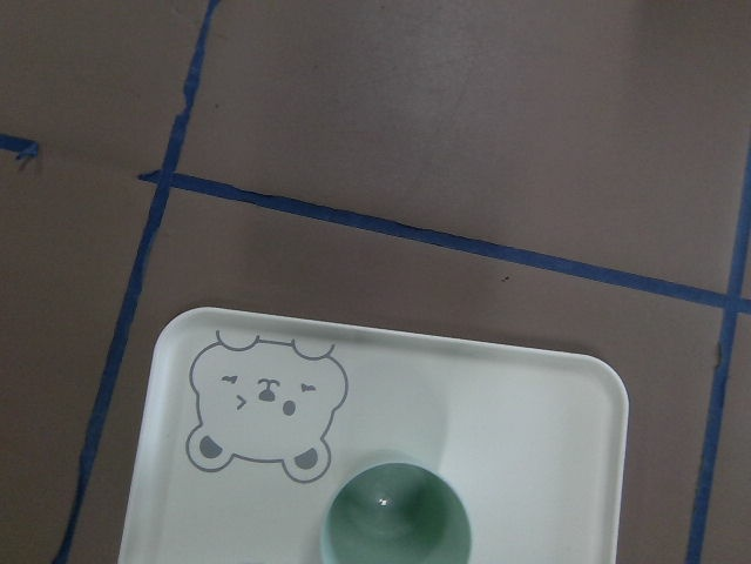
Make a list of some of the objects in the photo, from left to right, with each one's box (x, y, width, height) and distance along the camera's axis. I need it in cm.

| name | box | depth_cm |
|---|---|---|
| white tray | [119, 308, 509, 256] | 35.0 |
| green cup | [322, 463, 149, 101] | 34.7 |

